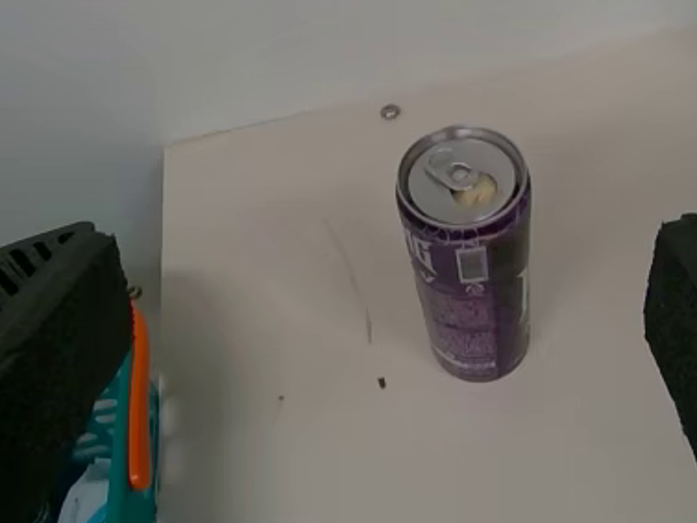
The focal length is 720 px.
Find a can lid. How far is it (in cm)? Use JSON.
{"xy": [461, 180], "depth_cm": 29.9}
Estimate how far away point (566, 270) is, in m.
0.438
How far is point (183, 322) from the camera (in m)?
0.440
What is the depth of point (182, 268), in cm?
46.4
